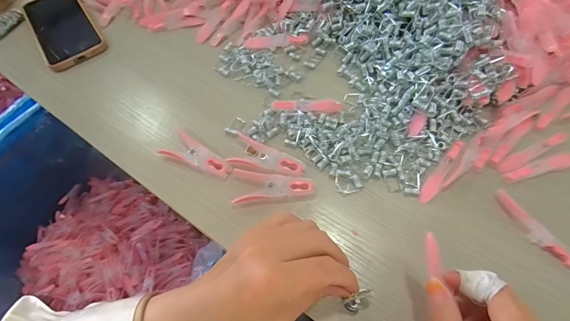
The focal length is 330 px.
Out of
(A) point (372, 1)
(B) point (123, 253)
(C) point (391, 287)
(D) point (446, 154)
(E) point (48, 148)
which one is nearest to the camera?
(C) point (391, 287)

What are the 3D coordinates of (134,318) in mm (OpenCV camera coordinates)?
(-111, 117, 246)

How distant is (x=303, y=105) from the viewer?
0.365 meters

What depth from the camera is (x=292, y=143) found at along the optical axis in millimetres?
349

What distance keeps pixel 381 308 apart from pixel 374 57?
0.270 metres

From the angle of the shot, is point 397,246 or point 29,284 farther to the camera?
point 29,284

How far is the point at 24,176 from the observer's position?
0.860 metres

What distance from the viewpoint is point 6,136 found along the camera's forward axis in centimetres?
81.0

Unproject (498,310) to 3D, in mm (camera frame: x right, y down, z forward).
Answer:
(133, 93, 207)

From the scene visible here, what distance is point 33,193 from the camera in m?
0.866

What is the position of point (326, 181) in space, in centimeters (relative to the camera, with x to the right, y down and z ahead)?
(4.1, 2.1, 32.8)

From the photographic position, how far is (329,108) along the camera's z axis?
367 mm

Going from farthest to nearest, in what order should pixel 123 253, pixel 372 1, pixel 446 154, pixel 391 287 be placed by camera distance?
pixel 123 253 → pixel 372 1 → pixel 446 154 → pixel 391 287

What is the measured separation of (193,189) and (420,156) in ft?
0.749

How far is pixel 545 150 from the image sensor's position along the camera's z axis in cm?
32.6

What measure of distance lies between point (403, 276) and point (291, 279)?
11.9 cm

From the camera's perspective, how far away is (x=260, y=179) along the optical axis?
1.087ft

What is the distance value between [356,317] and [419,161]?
0.513 ft

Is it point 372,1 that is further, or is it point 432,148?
point 372,1

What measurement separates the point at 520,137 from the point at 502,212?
0.089 m

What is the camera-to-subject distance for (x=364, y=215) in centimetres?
31.4

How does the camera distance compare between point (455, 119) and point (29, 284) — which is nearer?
point (455, 119)

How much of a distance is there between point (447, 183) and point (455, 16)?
18.4 centimetres
